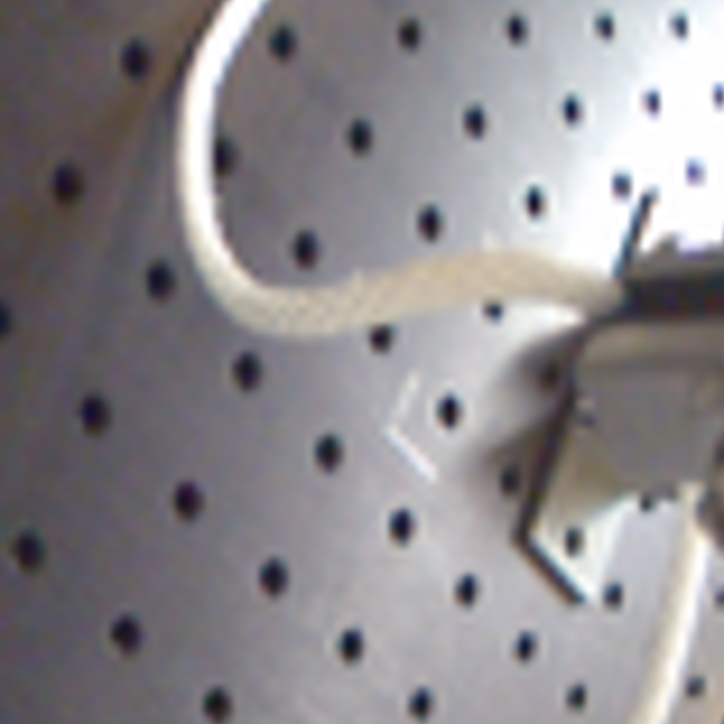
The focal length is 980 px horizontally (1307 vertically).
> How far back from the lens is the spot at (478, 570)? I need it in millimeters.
242 mm.
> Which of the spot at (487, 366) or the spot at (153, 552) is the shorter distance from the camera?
The spot at (153, 552).
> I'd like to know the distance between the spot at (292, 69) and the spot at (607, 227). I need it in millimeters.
102 mm.
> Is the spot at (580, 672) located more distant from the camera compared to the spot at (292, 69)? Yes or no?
Yes.
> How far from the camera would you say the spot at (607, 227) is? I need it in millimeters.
266 mm.
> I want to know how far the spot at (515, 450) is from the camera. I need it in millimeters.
248 mm.
